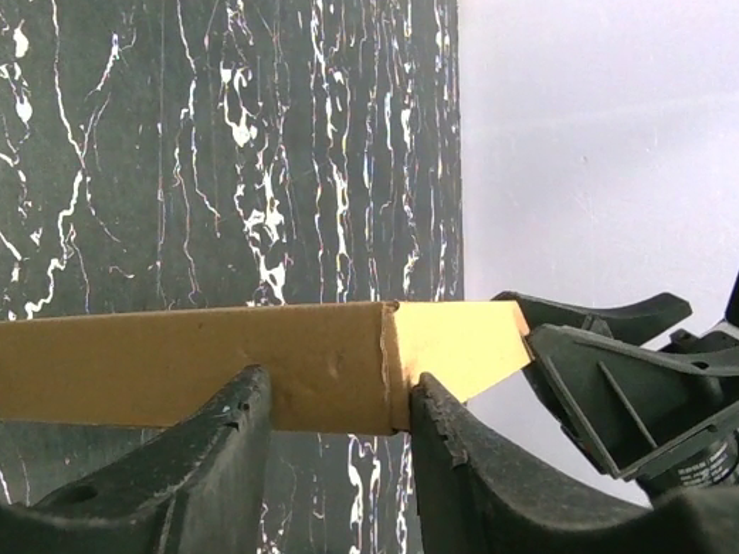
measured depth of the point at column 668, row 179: 778 mm.
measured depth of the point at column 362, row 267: 479 mm.
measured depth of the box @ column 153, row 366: 162 mm.
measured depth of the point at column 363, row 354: 142 mm.
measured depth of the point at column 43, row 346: 174 mm.
